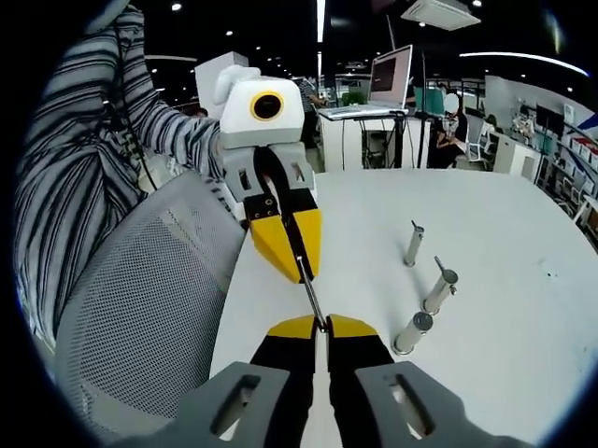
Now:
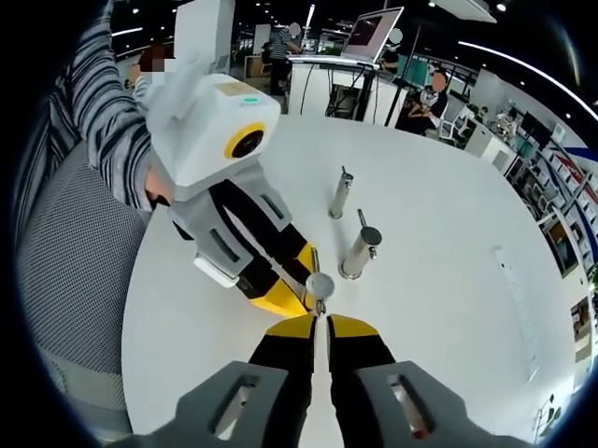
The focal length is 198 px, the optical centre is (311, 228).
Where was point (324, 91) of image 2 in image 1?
[358, 142]
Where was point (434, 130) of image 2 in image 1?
[463, 155]
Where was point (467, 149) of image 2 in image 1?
[498, 168]
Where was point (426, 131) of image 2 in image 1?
[456, 158]
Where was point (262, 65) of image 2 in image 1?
hidden
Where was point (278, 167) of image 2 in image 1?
[348, 225]
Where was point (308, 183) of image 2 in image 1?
[379, 237]
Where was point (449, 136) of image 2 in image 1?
[478, 158]
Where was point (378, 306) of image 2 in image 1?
[455, 333]
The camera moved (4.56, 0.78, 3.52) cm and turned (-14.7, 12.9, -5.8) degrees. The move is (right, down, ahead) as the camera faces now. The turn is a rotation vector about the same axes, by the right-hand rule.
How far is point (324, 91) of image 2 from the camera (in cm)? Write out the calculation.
Same point in image 1: (358, 142)
Lens distortion: too large to triangulate
Depth ≈ 162.8 cm
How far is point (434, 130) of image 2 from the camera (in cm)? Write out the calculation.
Same point in image 1: (463, 155)
Lens distortion: too large to triangulate
Depth ≈ 179.4 cm
